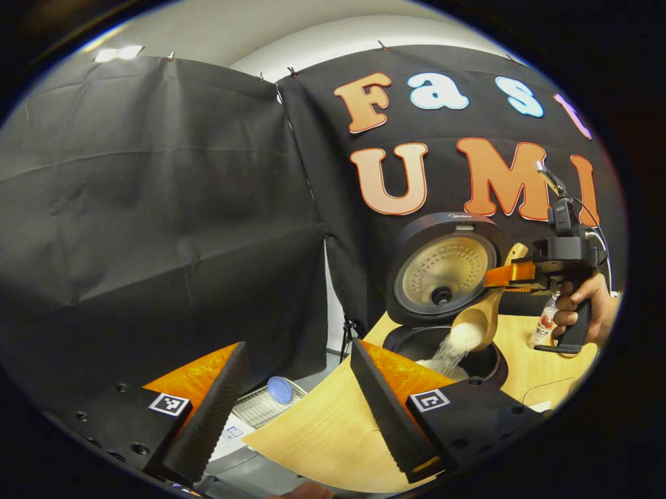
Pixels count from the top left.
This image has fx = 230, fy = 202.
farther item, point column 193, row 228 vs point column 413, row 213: point column 413, row 213
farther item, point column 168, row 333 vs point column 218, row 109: point column 218, row 109
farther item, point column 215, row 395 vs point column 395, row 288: point column 395, row 288
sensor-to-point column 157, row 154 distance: 413 millimeters
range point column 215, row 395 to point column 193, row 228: 568 millimeters
